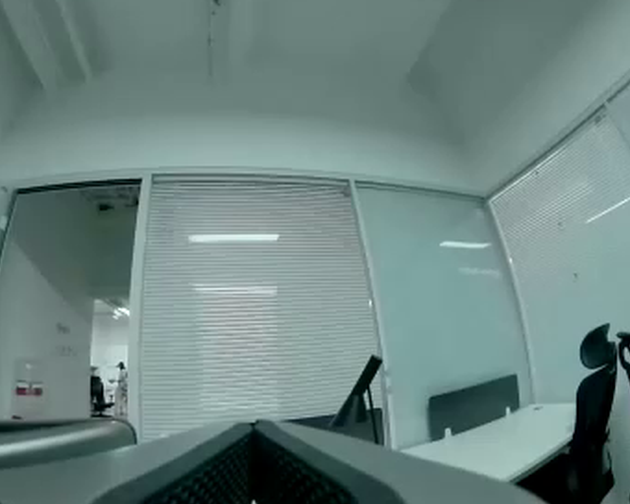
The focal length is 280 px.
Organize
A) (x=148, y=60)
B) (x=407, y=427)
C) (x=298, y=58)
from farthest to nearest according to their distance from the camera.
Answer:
(x=298, y=58)
(x=148, y=60)
(x=407, y=427)

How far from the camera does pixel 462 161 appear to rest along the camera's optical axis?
7.433 ft

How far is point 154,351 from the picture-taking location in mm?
1080

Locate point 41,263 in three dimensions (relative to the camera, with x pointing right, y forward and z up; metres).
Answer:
(-2.086, 1.537, -0.012)

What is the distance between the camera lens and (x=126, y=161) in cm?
140.4

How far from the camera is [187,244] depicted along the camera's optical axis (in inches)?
52.72

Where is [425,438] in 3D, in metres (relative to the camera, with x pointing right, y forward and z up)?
(0.637, 1.288, -0.973)

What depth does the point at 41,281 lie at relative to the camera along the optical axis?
1510 millimetres

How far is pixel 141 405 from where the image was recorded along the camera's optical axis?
96.3cm

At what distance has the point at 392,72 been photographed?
2.43 metres

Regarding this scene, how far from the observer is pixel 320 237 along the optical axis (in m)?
1.59

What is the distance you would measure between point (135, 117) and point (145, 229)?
0.89m

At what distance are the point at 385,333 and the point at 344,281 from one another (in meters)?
0.35

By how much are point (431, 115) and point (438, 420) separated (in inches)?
94.35

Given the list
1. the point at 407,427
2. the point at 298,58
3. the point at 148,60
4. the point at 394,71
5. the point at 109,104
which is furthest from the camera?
the point at 394,71

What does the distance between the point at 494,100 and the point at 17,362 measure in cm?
390.7

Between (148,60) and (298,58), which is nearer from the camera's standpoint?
(148,60)

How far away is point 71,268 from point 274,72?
8.046 ft

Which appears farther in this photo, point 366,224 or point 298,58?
point 298,58

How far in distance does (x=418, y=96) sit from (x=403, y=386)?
2.46 meters

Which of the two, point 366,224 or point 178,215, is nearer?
point 178,215

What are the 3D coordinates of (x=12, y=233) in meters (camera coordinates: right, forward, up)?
(-1.994, 1.223, 0.210)

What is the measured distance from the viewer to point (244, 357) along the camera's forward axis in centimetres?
120.0
